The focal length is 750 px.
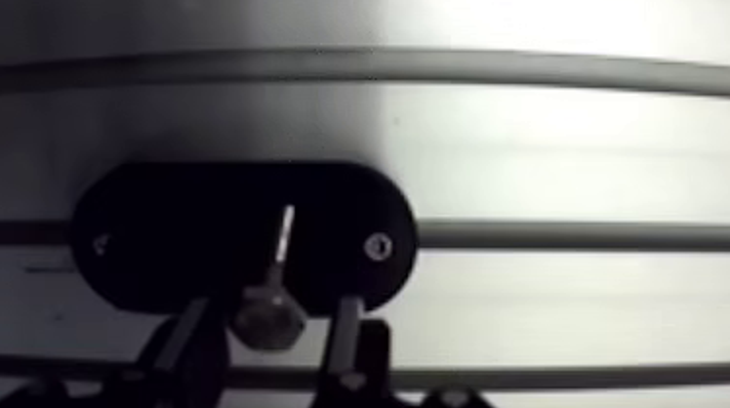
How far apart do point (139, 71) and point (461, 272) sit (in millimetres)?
114

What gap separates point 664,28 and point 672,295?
85mm

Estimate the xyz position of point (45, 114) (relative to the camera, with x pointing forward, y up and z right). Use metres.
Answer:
(0.212, 0.028, -0.097)

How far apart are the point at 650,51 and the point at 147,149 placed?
0.149 metres

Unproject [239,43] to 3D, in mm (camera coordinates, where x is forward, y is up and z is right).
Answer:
(204, 45, -35)

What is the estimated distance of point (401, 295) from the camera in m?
0.226

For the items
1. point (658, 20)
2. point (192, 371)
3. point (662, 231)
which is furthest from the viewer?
point (662, 231)

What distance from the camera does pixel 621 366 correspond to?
239 mm

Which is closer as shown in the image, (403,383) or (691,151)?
(691,151)

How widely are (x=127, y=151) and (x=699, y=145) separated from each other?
0.171m

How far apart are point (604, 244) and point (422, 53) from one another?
0.266 feet

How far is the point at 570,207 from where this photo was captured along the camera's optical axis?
0.216m

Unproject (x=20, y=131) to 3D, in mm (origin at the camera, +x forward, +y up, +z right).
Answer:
(214, 23, -107)

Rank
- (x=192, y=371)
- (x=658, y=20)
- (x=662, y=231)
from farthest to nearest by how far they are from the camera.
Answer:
(x=662, y=231), (x=658, y=20), (x=192, y=371)

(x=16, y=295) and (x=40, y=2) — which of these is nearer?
(x=40, y=2)

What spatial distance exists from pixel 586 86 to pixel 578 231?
0.045m

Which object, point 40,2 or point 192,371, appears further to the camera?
point 40,2

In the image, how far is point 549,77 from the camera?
0.210 meters

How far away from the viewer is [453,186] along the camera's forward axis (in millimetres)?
215

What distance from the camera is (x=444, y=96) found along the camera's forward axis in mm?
207

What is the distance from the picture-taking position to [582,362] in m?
0.231

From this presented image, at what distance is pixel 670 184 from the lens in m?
0.213

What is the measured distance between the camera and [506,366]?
0.233 meters
